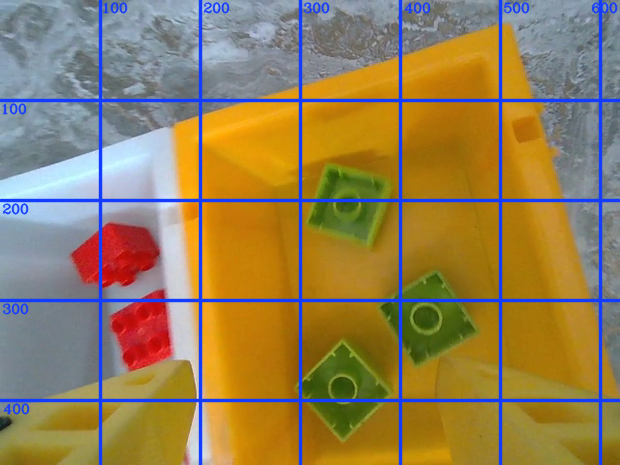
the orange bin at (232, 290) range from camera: 5.5 in
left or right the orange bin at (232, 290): left
